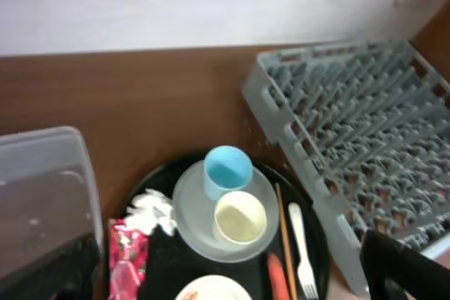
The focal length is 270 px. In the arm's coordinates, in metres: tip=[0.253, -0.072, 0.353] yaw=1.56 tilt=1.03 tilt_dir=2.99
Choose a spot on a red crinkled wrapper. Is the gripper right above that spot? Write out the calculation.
Red crinkled wrapper: pixel (127, 255)
Going straight down, the gripper lands: below the picture
Offset right in the picture ≈ -0.075 m
Offset up in the picture ≈ 0.055 m
Picture right, in the arm's axes = (cos(yaw), sin(yaw)) = (cos(1.56), sin(1.56)) = (0.011, 1.000)
Picture up, in the arm's axes = (-sin(yaw), cos(yaw)) = (-1.000, 0.011)
Move = offset right · picture right + offset up · picture up = -0.075 · (0.011, 1.000) + 0.055 · (-1.000, 0.011) = (-0.056, -0.074) m
Goal = tip + move = (0.253, -0.072) + (-0.056, -0.074) = (0.197, -0.146) m
Length of the move = √((-0.056)² + (-0.074)²) = 0.093 m
Lined up (within 0.02 m)? 0.093 ≥ 0.02, so no
